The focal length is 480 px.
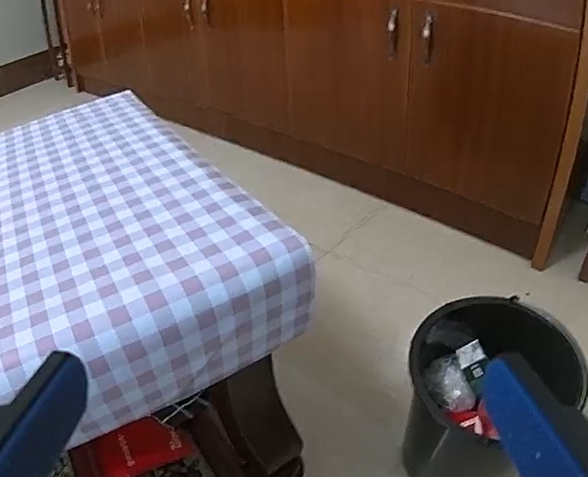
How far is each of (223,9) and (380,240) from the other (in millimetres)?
828

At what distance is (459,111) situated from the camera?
38.47 inches

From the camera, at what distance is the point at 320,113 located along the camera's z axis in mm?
1252

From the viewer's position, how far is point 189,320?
1.087 ft

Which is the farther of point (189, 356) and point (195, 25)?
point (195, 25)

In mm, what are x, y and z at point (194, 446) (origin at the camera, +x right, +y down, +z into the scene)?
(-133, 283, 588)

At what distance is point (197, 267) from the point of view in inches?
13.86

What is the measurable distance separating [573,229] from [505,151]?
393mm

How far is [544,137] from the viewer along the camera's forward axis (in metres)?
0.871

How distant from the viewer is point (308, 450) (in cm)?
68.7

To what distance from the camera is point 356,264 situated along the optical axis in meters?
1.053

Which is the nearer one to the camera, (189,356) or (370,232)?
(189,356)

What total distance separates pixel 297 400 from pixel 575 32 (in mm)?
846

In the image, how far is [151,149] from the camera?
52.9 centimetres

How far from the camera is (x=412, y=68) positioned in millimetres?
1005

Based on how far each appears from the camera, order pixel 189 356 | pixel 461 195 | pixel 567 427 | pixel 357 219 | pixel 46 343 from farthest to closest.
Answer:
1. pixel 357 219
2. pixel 461 195
3. pixel 189 356
4. pixel 46 343
5. pixel 567 427

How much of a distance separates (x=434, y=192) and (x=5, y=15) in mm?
2540

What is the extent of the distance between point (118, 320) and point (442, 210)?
979 millimetres

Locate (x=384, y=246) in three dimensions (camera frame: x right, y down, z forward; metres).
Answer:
(0.216, 0.019, 1.110)

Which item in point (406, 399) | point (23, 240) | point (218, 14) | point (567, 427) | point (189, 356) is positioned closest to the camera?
point (567, 427)

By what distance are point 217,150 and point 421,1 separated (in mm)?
871

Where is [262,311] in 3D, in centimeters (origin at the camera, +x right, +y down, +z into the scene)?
(-2.5, 5.8, 37.0)

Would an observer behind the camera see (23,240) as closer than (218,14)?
Yes
